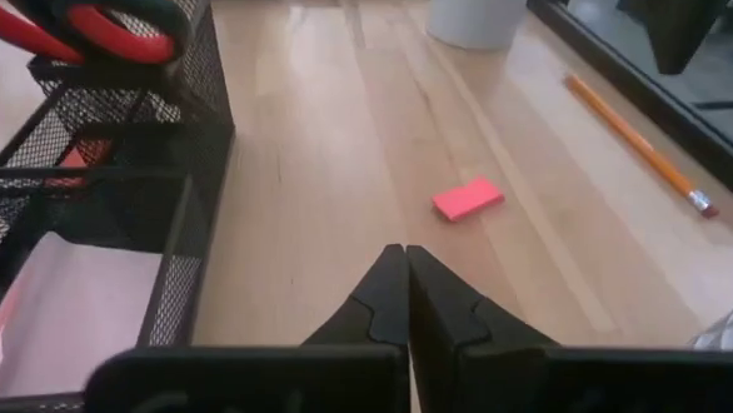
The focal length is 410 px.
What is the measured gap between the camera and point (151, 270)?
0.198 m

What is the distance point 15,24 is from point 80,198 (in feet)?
0.286

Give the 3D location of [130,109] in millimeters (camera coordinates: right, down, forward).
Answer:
(-143, -59, 246)

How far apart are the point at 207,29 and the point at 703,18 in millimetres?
304

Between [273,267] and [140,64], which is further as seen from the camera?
[273,267]

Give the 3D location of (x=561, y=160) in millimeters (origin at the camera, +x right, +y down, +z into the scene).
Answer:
(144, -34, 303)

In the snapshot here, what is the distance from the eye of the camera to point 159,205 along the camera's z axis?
0.201 meters

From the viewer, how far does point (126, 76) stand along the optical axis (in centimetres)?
16.0

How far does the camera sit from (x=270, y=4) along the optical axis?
18.48 inches

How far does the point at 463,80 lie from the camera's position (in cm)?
37.7

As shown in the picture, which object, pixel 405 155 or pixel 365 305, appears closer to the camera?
pixel 365 305

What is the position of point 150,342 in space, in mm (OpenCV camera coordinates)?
(-74, 47, 138)

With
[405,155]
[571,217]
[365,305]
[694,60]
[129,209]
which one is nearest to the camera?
[365,305]

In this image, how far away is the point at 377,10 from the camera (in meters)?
0.479

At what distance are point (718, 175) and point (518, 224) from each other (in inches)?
6.79

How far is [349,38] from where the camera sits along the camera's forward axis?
42.4 centimetres

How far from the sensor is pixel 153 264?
20.1cm

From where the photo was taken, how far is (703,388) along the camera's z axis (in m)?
0.036

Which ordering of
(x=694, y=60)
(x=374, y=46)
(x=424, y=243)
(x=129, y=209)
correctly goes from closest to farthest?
(x=129, y=209) → (x=424, y=243) → (x=374, y=46) → (x=694, y=60)

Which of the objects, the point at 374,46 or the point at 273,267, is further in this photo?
the point at 374,46

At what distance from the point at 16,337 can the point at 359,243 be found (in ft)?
0.517

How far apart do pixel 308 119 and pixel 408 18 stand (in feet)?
0.764
